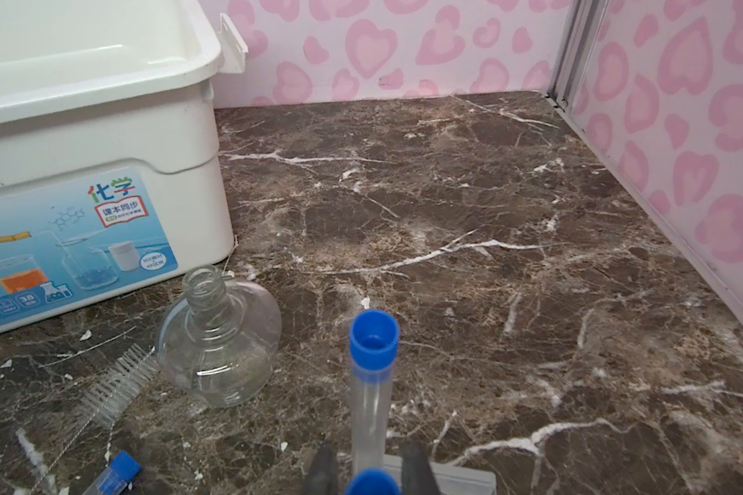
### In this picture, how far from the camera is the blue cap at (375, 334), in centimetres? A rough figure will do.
13

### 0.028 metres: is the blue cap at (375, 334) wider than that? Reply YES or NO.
NO.

